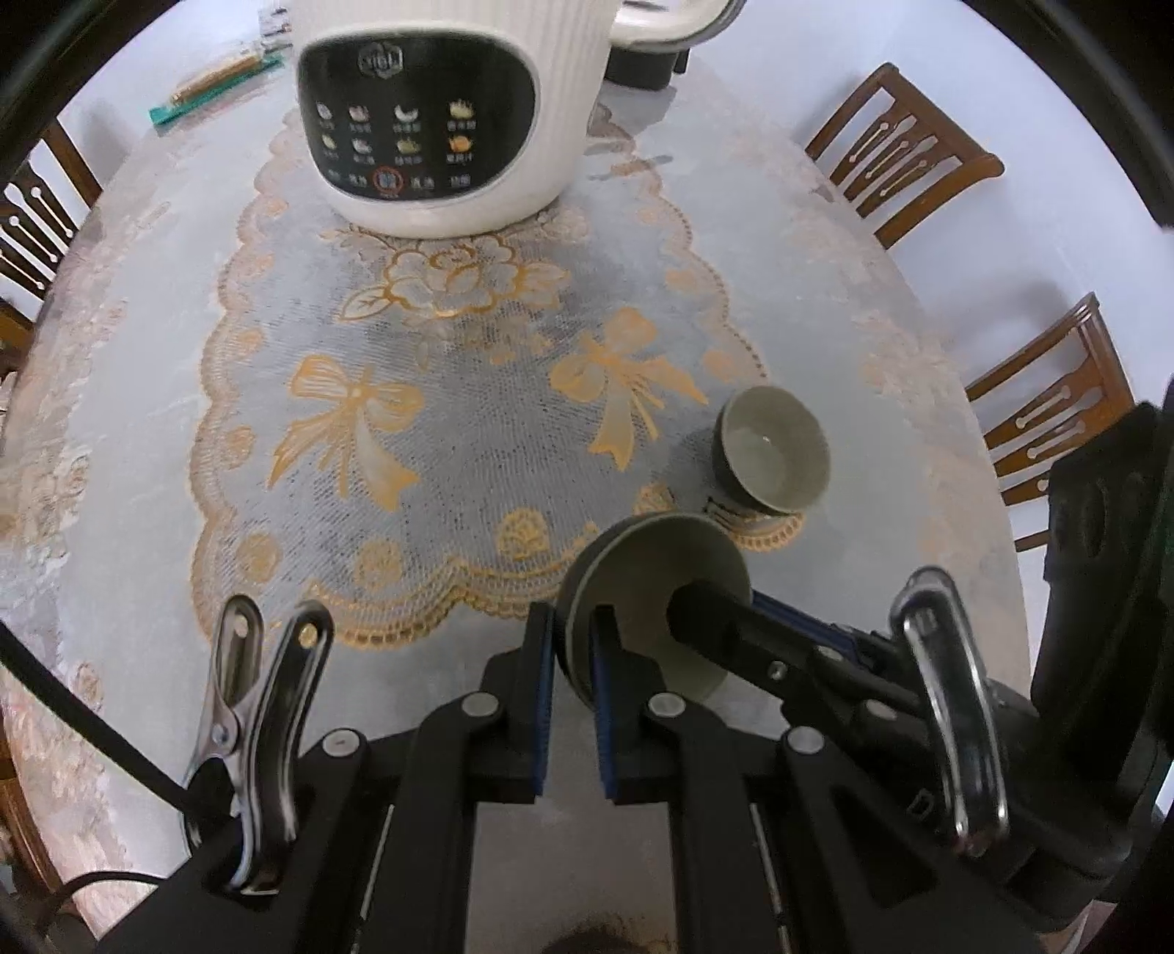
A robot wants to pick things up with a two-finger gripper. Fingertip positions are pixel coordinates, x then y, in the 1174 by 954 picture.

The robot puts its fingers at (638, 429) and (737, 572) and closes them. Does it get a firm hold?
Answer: No

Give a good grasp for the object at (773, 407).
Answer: [[704, 394], [792, 539]]

